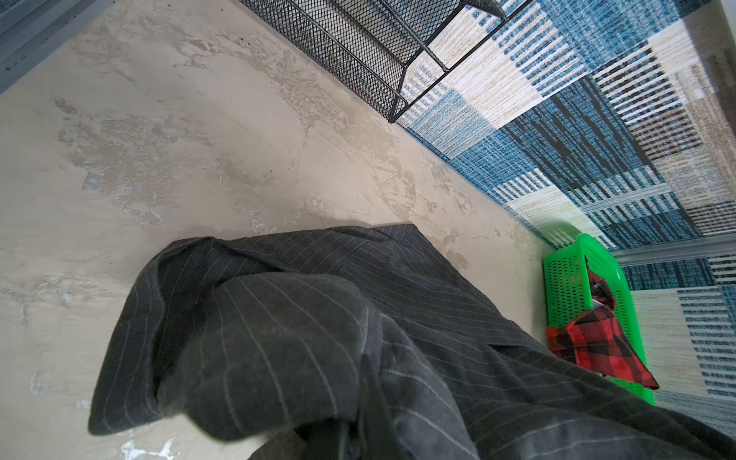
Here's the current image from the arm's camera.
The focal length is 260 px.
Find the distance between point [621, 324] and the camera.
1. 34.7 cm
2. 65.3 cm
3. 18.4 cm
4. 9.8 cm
2
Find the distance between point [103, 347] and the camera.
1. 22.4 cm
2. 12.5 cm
1
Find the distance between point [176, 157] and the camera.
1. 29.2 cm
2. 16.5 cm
1
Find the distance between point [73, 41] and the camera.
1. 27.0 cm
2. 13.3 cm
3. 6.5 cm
1
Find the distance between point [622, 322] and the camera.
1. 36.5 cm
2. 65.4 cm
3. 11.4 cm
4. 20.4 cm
2
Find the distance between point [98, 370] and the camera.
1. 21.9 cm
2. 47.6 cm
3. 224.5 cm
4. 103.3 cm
1
